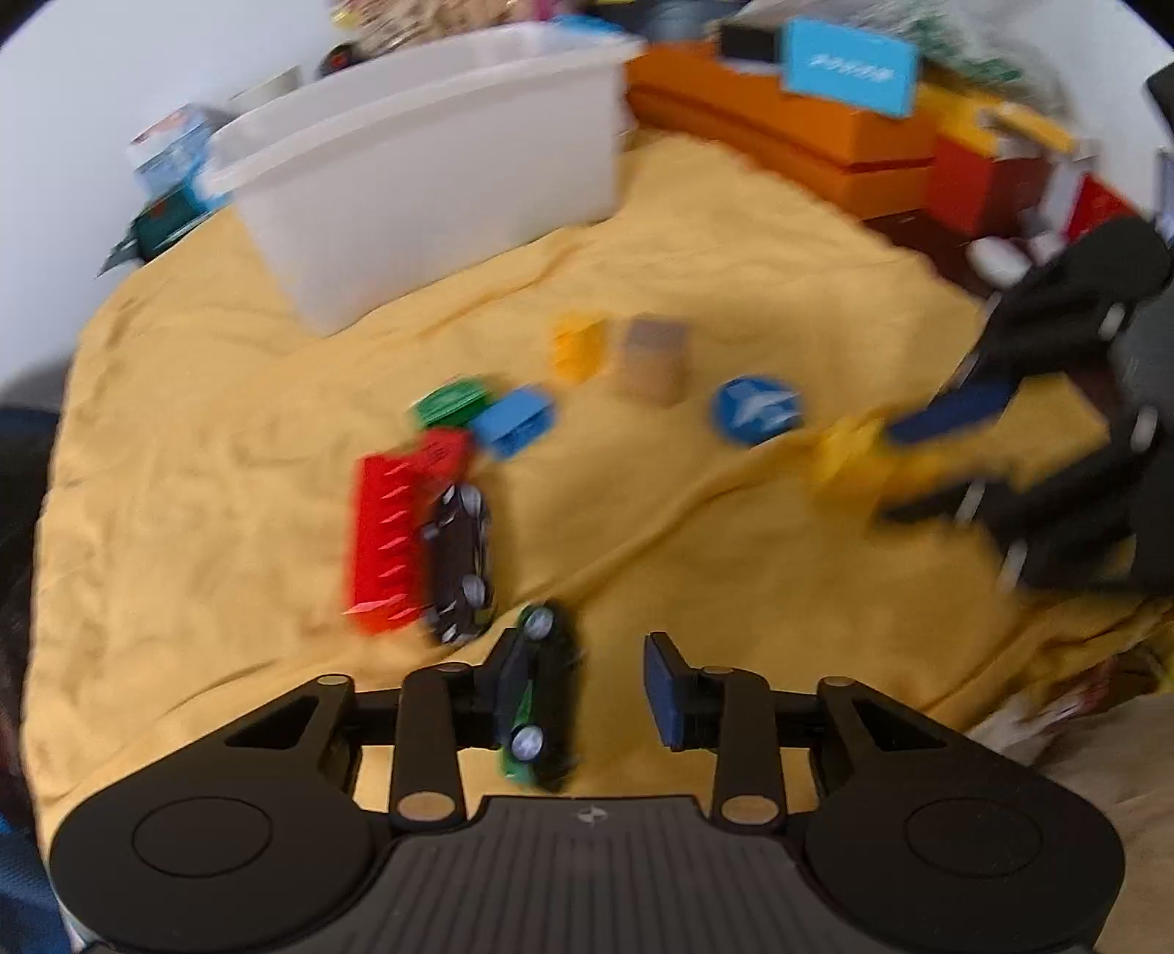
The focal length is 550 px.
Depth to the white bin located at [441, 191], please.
27.2 cm
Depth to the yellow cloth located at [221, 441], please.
25.8 cm
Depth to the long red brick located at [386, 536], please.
19.6 cm
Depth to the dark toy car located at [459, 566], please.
19.8 cm
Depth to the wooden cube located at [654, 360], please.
23.2 cm
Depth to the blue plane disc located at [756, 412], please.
22.8 cm
